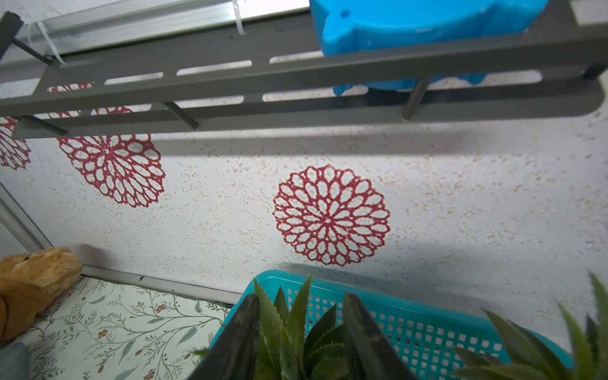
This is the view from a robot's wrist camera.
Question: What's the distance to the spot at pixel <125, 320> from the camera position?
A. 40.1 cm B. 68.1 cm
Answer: A. 40.1 cm

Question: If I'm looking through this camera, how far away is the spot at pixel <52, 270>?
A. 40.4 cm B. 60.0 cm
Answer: A. 40.4 cm

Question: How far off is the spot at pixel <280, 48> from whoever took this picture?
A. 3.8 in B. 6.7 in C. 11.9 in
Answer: B. 6.7 in

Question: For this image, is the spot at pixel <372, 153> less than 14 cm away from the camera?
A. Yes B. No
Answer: B. No

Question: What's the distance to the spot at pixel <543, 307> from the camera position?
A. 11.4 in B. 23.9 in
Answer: A. 11.4 in

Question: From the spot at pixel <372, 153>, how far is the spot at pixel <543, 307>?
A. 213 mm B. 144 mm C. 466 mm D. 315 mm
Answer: D. 315 mm

